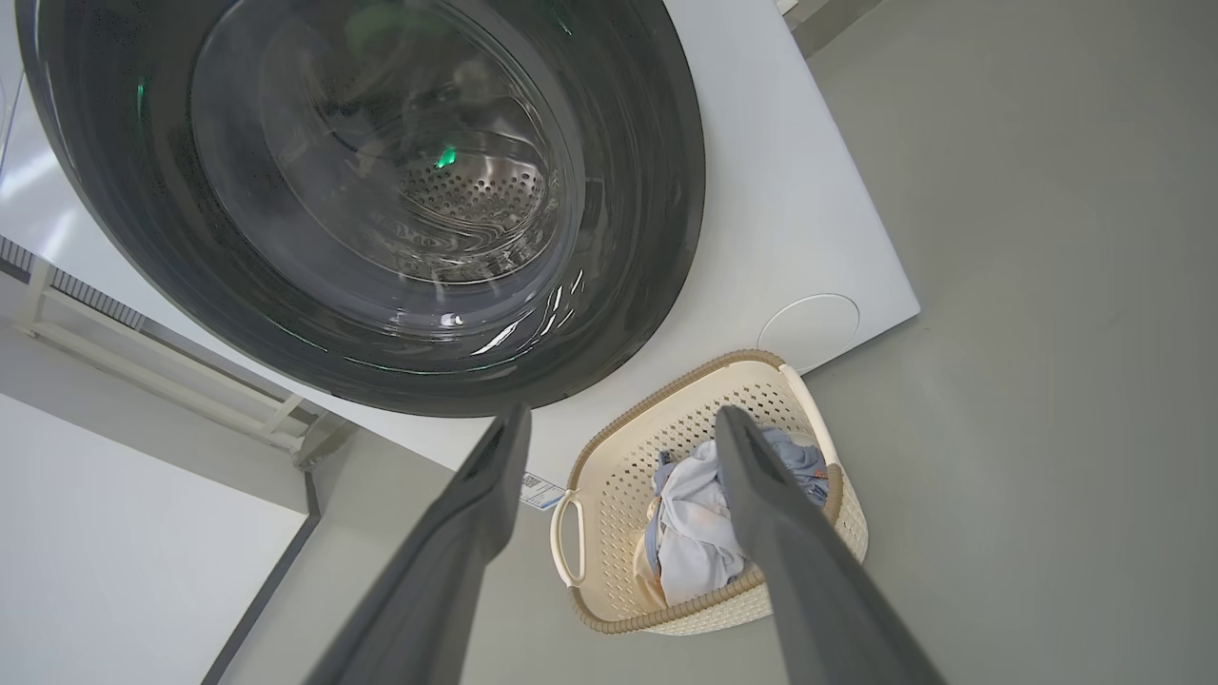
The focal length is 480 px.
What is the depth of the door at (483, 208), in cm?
35.7
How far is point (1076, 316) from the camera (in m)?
0.399
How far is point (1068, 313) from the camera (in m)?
0.405
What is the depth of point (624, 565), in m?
0.502
